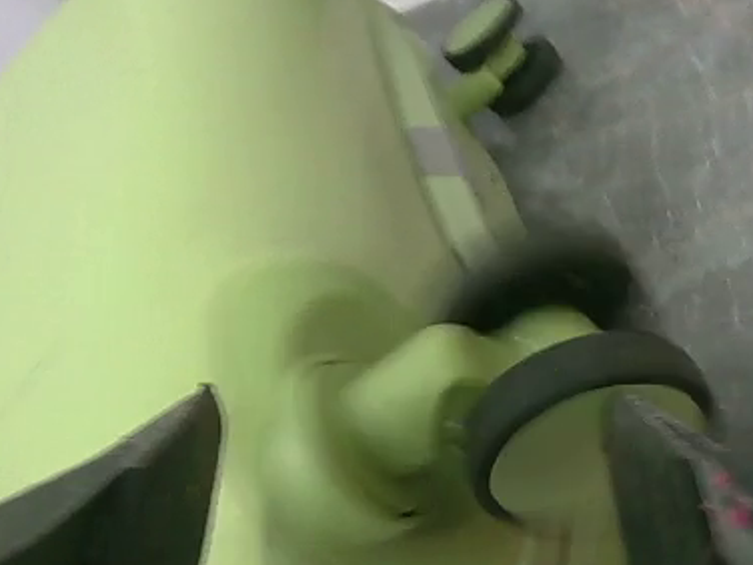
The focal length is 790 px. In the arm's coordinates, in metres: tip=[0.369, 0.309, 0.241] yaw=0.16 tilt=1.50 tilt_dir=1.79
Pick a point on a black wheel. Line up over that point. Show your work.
Black wheel: pixel (539, 69)
Going straight down, the gripper lands at: (504, 471)
Gap right in the image ≈ -0.043 m (measured in the arm's xy plane; from this camera angle, the point appears right of the landing spot)
Gap up in the image ≈ 0.322 m
Image right, in the arm's axes = (cos(yaw), sin(yaw)) = (cos(0.16), sin(0.16)) = (0.987, 0.159)
Image up, in the arm's axes = (-sin(yaw), cos(yaw)) = (-0.159, 0.987)
Move = gap right × image right + gap up × image up = -0.043 × (0.987, 0.159) + 0.322 × (-0.159, 0.987) = (-0.094, 0.311) m
New position = tip + move = (0.369, 0.309) + (-0.094, 0.311) = (0.275, 0.620) m
Distance to move = √((-0.094)² + 0.311²) = 0.325 m
Lined up to begin with (within 0.02 m)? 0.325 ≥ 0.02, so no
